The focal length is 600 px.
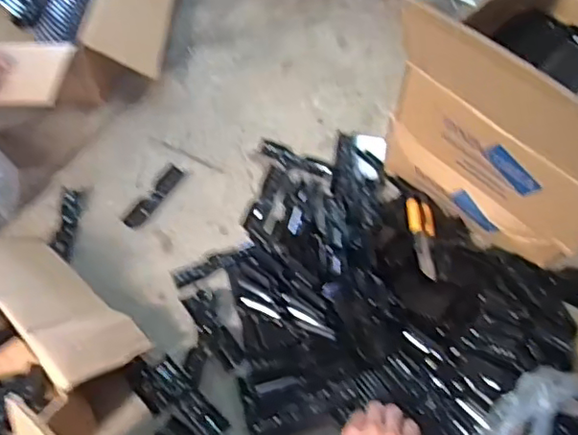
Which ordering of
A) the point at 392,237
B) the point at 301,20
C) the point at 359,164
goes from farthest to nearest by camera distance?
1. the point at 301,20
2. the point at 359,164
3. the point at 392,237

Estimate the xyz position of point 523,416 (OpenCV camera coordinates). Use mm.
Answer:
(258, 217, 650)

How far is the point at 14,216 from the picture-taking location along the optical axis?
3.094 feet

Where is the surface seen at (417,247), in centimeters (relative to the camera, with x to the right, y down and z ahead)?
(17.9, 4.0, 81.9)

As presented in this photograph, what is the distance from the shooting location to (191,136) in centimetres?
101.9

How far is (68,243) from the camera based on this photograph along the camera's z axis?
923mm

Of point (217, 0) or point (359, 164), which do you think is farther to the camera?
point (217, 0)

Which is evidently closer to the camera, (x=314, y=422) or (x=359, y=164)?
(x=314, y=422)

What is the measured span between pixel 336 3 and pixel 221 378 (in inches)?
30.97

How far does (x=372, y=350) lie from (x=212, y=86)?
0.577m

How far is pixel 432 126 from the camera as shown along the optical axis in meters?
0.783

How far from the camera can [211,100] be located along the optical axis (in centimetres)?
106.8

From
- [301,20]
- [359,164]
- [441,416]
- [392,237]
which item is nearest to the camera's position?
[441,416]

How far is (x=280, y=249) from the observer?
85.0cm

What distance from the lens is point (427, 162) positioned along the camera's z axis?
0.852 metres

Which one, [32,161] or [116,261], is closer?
[116,261]

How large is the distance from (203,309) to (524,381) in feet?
1.406

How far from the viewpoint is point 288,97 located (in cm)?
107.6

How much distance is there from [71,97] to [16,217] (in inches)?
9.44

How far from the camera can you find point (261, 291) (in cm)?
80.8

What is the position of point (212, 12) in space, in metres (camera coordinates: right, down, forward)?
(-0.154, -0.415, 1.200)

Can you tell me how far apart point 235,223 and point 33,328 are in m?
0.334

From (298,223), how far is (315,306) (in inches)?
6.05
